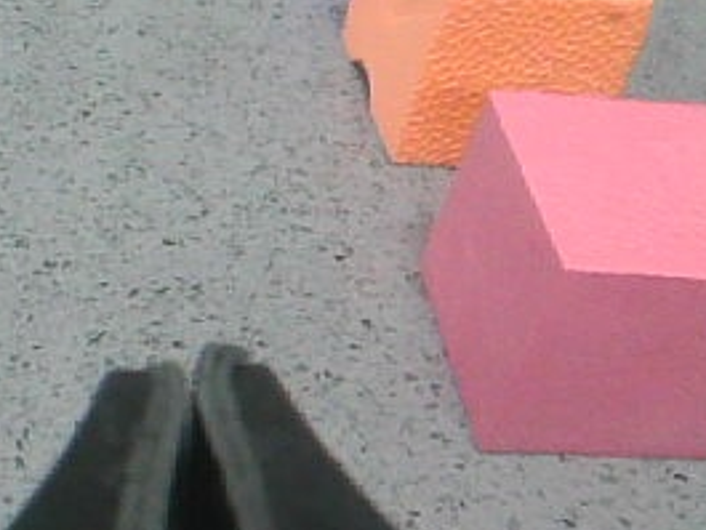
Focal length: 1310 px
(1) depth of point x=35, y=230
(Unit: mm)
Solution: 325 mm.
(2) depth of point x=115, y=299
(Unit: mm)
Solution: 315 mm.
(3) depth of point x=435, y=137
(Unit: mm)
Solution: 376 mm.
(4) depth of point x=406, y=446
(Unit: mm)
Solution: 307 mm.
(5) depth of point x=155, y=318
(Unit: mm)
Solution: 315 mm.
